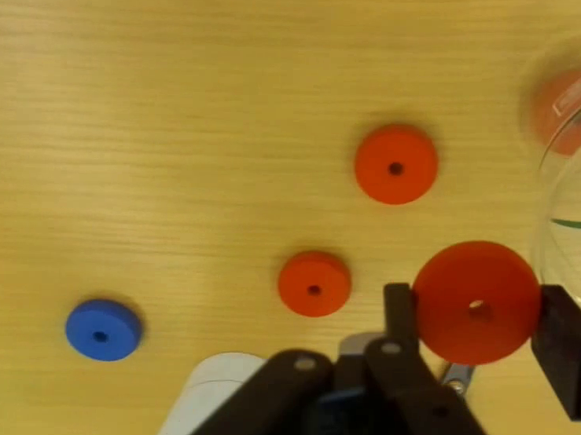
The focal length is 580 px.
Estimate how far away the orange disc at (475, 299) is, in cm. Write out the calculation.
Actual size ≈ 3.6 cm
Edge pixels: (454, 245), (498, 359)
Size in pixels = √((498 − 454)² + (359 − 245)²) = 122 px
Distance from the camera = focal length × actual size / size in pixels = 580 × 3.6 / 122 = 17.1 cm
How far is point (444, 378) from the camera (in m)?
0.331
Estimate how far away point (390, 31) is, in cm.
23.4
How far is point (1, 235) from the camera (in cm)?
28.6
